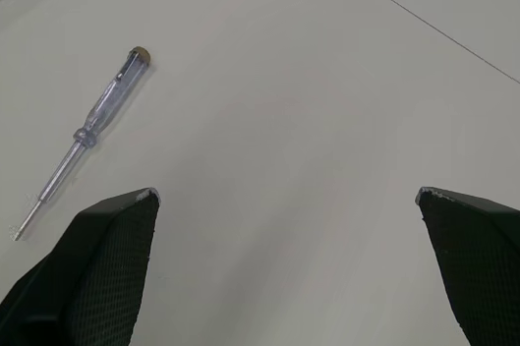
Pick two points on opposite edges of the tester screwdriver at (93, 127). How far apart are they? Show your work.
Real size: about 12.9 cm
Edge pixels: (18, 239), (146, 50)
Size in pixels = sqrt((146 - 18)^2 + (239 - 50)^2) = 228 px
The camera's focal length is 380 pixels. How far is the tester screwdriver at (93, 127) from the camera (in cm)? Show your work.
Depth = focal length * real size / size in pixels = 380 * 12.9 / 228 = 21.5 cm
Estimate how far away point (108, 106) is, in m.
0.233
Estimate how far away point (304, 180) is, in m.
0.236
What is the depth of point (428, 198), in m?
0.098
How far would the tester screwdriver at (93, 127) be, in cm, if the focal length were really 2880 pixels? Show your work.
Depth = focal length * real size / size in pixels = 2880 * 12.9 / 228 = 162.9 cm
